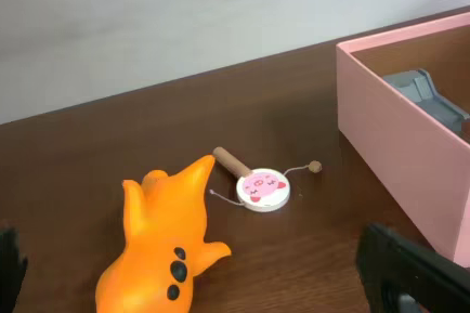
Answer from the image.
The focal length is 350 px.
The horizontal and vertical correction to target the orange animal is three centimetres left and eleven centimetres down.
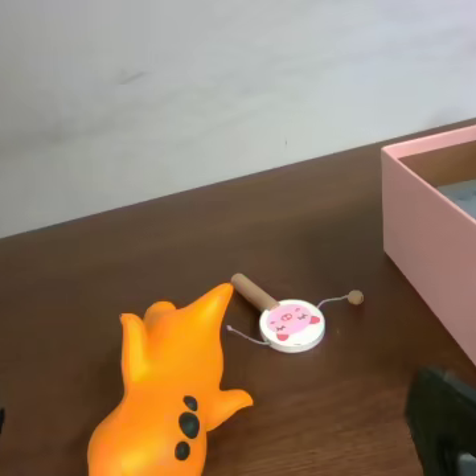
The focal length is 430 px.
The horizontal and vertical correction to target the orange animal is three centimetres left and eleven centimetres down.
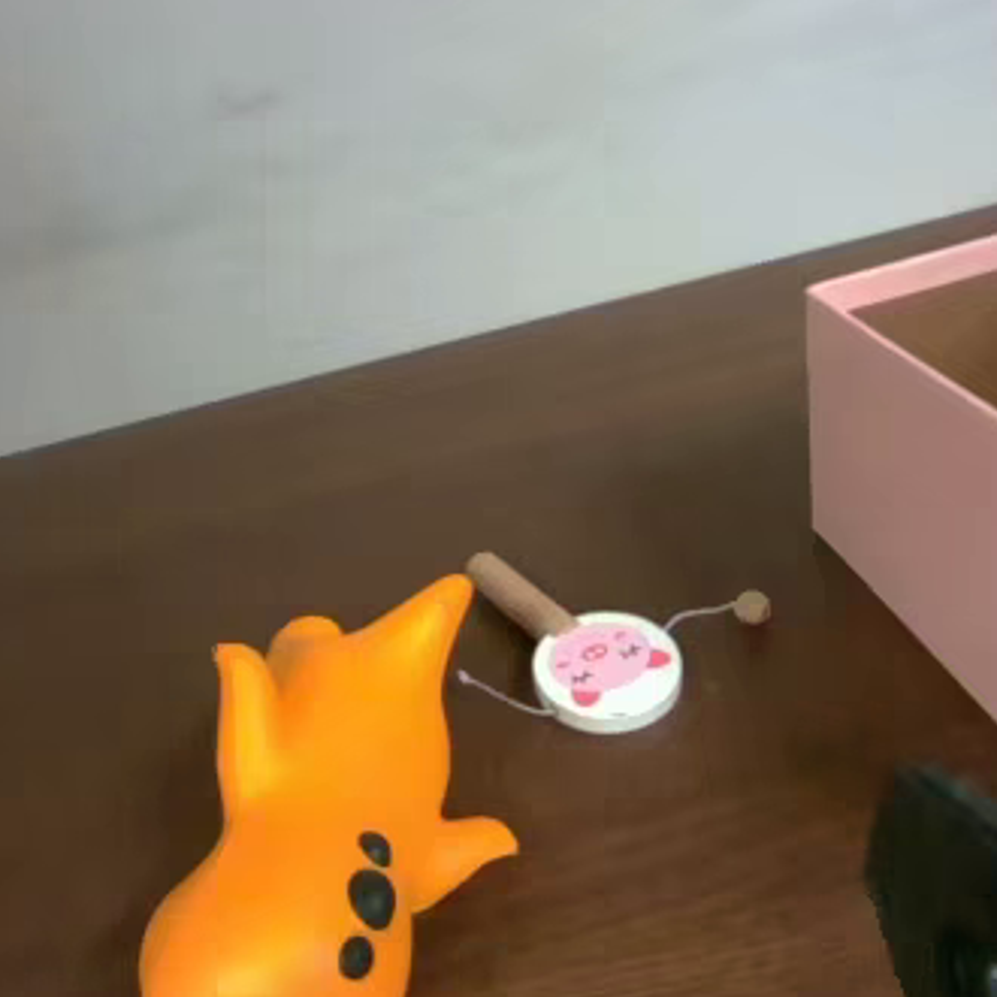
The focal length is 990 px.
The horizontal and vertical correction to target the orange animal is three centimetres left and eleven centimetres down.
